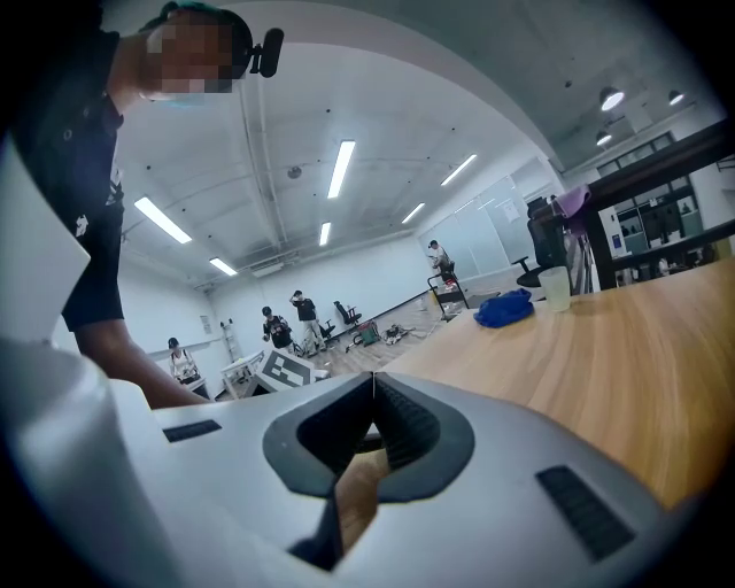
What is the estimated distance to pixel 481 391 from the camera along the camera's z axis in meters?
0.251

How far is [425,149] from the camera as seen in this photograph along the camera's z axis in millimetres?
3424

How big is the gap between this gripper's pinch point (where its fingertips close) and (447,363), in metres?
0.370

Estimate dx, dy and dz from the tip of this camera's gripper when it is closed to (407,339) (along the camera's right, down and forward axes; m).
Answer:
(0.611, 0.800, 2.786)

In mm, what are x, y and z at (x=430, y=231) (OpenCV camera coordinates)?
(2119, -2132, 5995)

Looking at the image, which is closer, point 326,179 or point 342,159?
point 342,159

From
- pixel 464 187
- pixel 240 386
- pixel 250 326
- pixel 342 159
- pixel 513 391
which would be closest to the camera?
pixel 513 391

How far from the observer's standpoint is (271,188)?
2641mm

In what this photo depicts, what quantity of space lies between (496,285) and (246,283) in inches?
276.41

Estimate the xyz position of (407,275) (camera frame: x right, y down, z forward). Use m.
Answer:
(1.312, -0.551, 6.391)

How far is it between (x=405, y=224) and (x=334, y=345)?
4.866 meters

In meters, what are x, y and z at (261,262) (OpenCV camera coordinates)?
(-3.170, -0.785, 4.464)

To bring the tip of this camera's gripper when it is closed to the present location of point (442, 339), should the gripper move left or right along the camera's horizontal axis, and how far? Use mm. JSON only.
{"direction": "right", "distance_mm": 240}

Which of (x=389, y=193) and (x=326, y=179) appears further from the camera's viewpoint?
(x=389, y=193)

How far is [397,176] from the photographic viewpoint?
4.169 metres

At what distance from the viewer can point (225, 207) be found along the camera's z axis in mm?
2467

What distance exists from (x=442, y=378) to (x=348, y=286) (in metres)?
5.563

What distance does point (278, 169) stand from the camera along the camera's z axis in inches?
77.68

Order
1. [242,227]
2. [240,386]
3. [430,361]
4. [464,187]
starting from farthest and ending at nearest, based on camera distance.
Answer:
[464,187] > [240,386] > [242,227] > [430,361]

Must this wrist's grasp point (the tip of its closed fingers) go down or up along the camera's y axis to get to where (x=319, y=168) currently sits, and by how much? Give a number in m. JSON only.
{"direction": "up", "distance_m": 2.440}

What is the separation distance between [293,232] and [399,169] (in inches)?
133.68

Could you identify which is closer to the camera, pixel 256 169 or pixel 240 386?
pixel 256 169

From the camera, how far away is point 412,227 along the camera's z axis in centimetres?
618.2

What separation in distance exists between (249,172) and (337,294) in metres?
4.197

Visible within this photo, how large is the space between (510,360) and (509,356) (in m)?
0.014

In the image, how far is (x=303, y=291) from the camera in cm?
544.3

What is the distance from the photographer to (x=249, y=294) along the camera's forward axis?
4.943 meters
